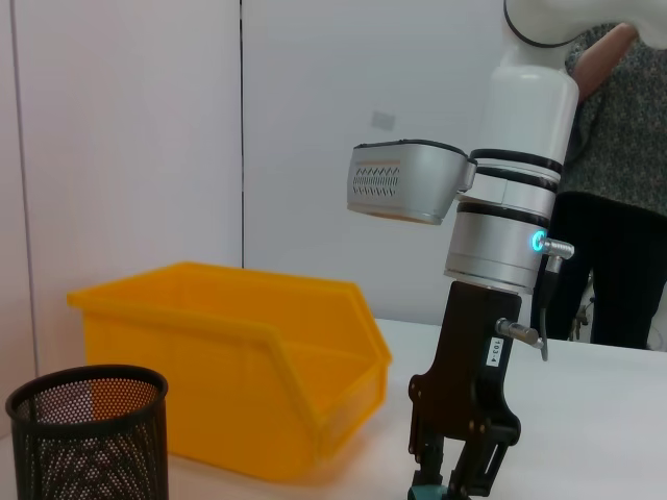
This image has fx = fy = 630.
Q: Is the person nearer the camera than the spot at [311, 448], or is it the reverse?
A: Of the spot at [311, 448] and the person, the one nearer the lens is the spot at [311, 448].
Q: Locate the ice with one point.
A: The camera can't see the ice from here.
